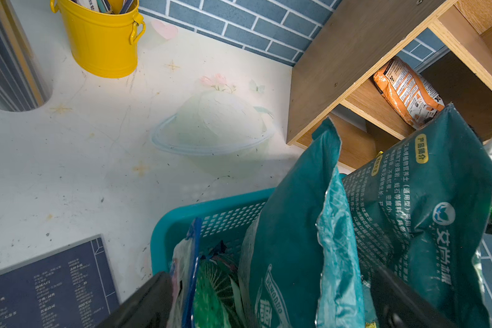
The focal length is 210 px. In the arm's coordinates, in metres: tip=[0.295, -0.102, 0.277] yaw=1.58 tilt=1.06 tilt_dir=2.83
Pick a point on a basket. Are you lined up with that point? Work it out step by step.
Basket: at (228, 215)
Spot straight below the gripper: (179, 276)
Gap right in the picture ≈ 0.037 m
Gap up in the picture ≈ 0.067 m
Picture right, in the arm's axes = (cos(yaw), sin(yaw)) = (cos(1.58), sin(1.58)) = (-0.009, 1.000)
Picture up, in the arm's axes = (-sin(yaw), cos(yaw)) = (-1.000, -0.009)
Move = gap right × picture right + gap up × picture up = 0.037 × (-0.009, 1.000) + 0.067 × (-1.000, -0.009) = (-0.067, 0.036) m
New position = tip + move = (0.295, -0.102) + (-0.067, 0.036) = (0.228, -0.066) m
Length of the move = √((-0.067)² + 0.036²) = 0.076 m
Lined up (within 0.02 m)? 0.076 ≥ 0.02, so no
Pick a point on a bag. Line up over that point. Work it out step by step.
Bag: at (421, 193)
Spot straight below the gripper: (179, 276)
Gap right in the picture ≈ 0.142 m
Gap up in the picture ≈ 0.056 m
Picture right, in the arm's axes = (cos(yaw), sin(yaw)) = (cos(1.58), sin(1.58)) = (-0.009, 1.000)
Picture up, in the arm's axes = (-sin(yaw), cos(yaw)) = (-1.000, -0.009)
Move = gap right × picture right + gap up × picture up = 0.142 × (-0.009, 1.000) + 0.056 × (-1.000, -0.009) = (-0.057, 0.141) m
New position = tip + move = (0.295, -0.102) + (-0.057, 0.141) = (0.238, 0.039) m
Length of the move = √((-0.057)² + 0.141²) = 0.152 m
Lined up already (within 0.02 m)? 0.152 ≥ 0.02, so no
